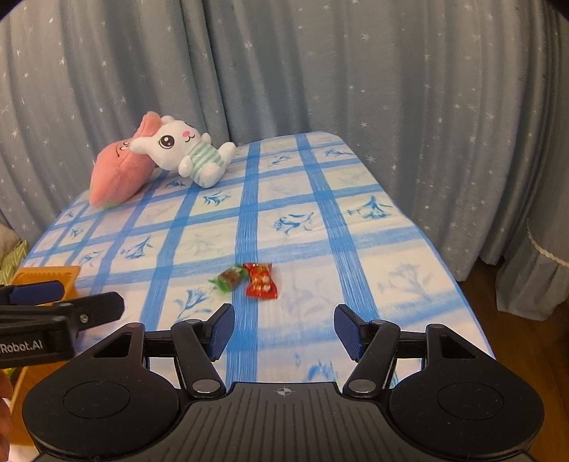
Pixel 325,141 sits 58.7 cm from the camera.
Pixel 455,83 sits 60.7 cm from the camera.
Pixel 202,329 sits 9.4 cm from the camera.
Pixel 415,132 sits 74.1 cm from the camera.
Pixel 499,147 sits 65.0 cm from the camera.
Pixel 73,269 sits 26.3 cm from the camera.
